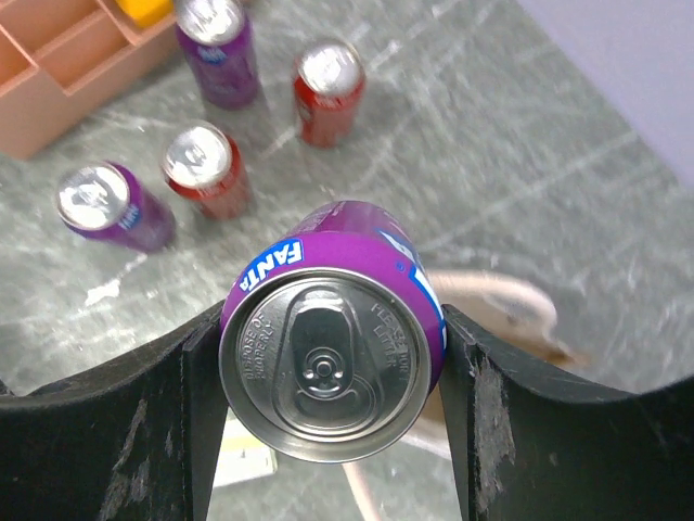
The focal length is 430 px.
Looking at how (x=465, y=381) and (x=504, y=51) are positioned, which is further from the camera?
(x=504, y=51)

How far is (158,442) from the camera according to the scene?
0.252 ft

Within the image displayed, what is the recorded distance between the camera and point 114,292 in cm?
42.7

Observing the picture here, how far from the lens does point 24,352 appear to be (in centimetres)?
41.0

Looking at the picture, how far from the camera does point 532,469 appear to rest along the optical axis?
0.230ft

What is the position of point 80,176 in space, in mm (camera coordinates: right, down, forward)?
(-213, -63, 328)

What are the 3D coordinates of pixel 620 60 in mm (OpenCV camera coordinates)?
(305, -226, 484)

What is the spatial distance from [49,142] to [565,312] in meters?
0.59

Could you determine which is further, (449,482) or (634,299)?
(634,299)

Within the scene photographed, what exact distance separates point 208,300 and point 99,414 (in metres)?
0.40

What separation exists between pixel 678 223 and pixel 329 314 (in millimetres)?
582

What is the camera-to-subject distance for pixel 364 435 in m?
0.11

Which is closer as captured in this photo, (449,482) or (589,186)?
(449,482)

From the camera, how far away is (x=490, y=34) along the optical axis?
515 millimetres

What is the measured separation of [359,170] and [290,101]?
0.359 ft

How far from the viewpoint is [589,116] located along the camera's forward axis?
1.707ft

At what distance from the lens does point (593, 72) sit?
51.8 centimetres

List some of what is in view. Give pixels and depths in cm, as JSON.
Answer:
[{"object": "can", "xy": [331, 359], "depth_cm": 10.9}]
